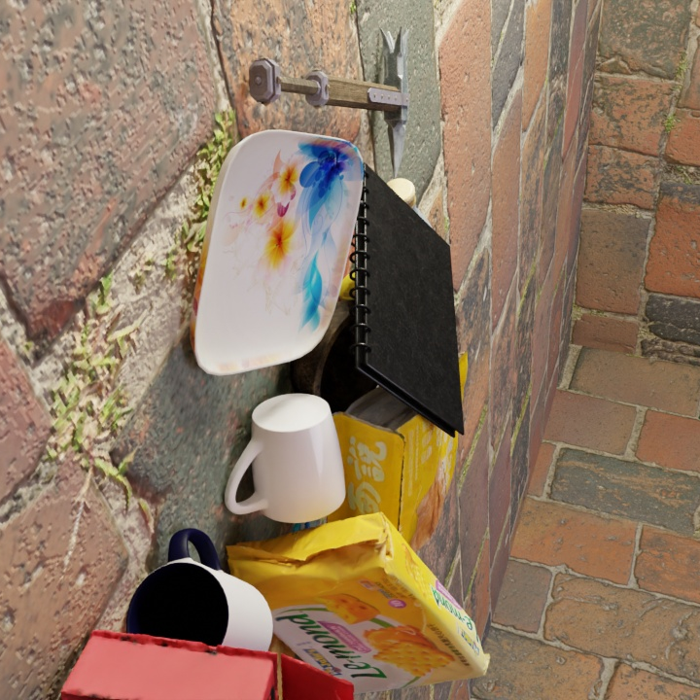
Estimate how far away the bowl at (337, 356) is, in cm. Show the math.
Endpoints: (354, 310), (291, 389)
True span ≈ 9.6 cm
Span in the image = √((354 − 291)² + (389 − 310)²) = 101 px
Focal length ≈ 890 px
Depth = focal length × true span / span in the image = 890 × 9.6 / 101 = 84.6 cm
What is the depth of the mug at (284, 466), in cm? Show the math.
Endpoints: (284, 394), (284, 523)
True span ≈ 11.2 cm
Span in the image = 523 − 394 = 129 px
Depth = focal length × true span / span in the image = 890 × 11.2 / 129 = 77.3 cm
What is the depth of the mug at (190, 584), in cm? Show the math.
Endpoints: (126, 617), (272, 618)
True span ≈ 11.1 cm
Span in the image = √((272 − 126)² + (618 − 617)²) = 146 px
Depth = focal length × true span / span in the image = 890 × 11.1 / 146 = 67.7 cm
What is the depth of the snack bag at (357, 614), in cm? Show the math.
Endpoints: (228, 548), (487, 667)
True span ≈ 26.0 cm
Span in the image = √((487 − 228)² + (667 − 548)²) = 285 px
Depth = focal length × true span / span in the image = 890 × 26.0 / 285 = 81.2 cm
